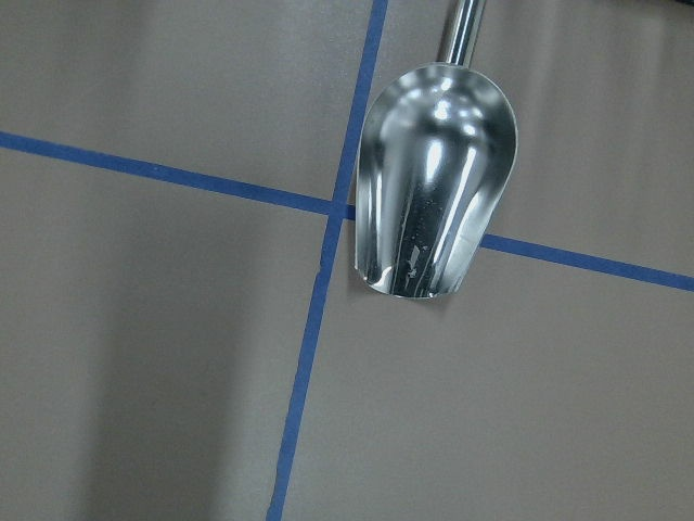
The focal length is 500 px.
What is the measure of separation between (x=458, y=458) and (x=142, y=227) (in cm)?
26.3

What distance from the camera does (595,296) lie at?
0.351 m

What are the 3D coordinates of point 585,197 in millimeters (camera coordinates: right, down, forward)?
(165, -43, 350)

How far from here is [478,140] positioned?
0.304 meters

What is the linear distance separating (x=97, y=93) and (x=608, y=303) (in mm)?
375

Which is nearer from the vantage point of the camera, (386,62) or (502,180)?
(502,180)

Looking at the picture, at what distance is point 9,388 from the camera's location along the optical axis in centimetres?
32.3

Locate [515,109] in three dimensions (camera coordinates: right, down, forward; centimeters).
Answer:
(11.6, -10.4, 34.7)

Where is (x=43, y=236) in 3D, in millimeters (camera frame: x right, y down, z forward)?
(-198, -15, 325)

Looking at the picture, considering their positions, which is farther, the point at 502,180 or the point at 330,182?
the point at 330,182

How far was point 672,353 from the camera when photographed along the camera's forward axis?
0.355 metres

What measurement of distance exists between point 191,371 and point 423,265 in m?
0.168

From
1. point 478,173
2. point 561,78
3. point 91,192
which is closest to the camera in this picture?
point 478,173

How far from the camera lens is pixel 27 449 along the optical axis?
1.061ft

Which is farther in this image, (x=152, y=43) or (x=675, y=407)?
(x=675, y=407)

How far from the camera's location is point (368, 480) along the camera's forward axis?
0.339 meters

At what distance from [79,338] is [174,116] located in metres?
0.158

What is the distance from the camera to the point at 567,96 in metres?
0.350

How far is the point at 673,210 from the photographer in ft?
1.165

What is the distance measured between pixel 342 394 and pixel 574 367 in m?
0.163

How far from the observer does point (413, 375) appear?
342 millimetres

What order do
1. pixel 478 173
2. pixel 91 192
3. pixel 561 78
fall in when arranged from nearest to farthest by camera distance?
pixel 478 173 < pixel 91 192 < pixel 561 78

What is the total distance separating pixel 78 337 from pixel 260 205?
0.146 metres
